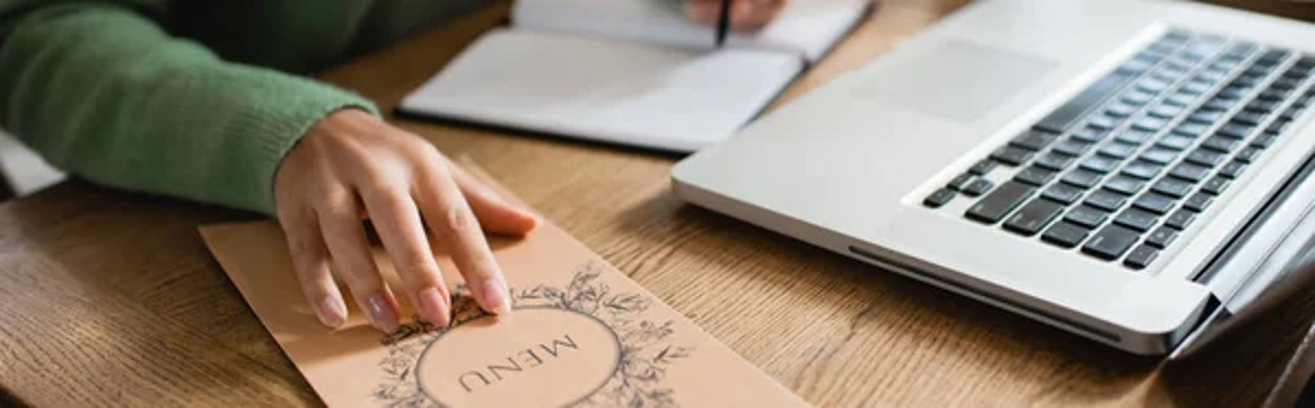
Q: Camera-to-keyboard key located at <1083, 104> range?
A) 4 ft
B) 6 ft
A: A
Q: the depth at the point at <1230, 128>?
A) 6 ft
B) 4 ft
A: B
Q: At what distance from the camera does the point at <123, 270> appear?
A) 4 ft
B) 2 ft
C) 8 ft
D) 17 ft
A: A
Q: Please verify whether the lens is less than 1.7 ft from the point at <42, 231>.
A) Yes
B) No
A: B
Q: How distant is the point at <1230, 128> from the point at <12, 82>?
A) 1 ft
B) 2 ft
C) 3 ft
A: C
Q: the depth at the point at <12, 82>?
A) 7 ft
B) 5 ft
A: B
